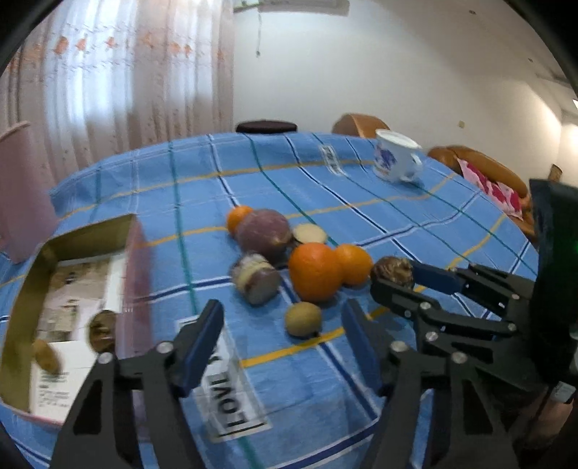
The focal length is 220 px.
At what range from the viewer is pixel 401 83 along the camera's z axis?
1727 millimetres

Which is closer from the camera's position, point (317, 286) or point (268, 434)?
point (268, 434)

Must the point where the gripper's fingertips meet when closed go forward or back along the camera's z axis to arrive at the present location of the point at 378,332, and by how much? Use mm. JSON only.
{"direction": "back", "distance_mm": 47}

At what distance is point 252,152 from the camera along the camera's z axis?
1.270 ft

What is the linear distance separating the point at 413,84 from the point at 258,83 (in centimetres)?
180.6

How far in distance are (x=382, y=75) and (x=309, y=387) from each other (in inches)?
109.79

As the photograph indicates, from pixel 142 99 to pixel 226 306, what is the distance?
143.7 centimetres

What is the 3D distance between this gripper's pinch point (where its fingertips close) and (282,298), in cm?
5.0

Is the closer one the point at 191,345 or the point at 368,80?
the point at 191,345

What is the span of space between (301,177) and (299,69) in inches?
91.73

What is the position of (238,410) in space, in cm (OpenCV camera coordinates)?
(-2.7, 10.0, 10.6)

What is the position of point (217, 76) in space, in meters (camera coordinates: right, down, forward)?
(-0.642, -1.679, 1.623)

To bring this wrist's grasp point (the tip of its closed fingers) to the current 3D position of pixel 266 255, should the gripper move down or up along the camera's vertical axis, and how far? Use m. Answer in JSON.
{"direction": "up", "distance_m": 0.027}

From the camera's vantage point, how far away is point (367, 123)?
4.103 feet

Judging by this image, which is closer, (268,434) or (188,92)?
(268,434)

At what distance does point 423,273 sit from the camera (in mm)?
154

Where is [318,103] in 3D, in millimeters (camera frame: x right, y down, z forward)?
(404, -1602, 2066)

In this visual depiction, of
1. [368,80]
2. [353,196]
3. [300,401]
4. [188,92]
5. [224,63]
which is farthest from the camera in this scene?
[368,80]

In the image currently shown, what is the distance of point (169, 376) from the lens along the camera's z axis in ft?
0.20

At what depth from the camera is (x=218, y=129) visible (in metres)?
1.98

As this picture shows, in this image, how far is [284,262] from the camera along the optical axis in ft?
0.69

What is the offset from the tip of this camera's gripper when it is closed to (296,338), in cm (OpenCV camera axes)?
(1.0, 3.2, 2.0)

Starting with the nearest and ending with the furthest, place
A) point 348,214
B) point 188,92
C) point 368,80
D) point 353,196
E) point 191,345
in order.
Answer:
point 191,345 < point 348,214 < point 353,196 < point 188,92 < point 368,80

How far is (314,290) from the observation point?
0.16 m

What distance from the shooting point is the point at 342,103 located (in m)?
2.03

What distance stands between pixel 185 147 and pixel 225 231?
0.23 meters

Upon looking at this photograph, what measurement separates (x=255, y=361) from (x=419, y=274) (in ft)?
0.47
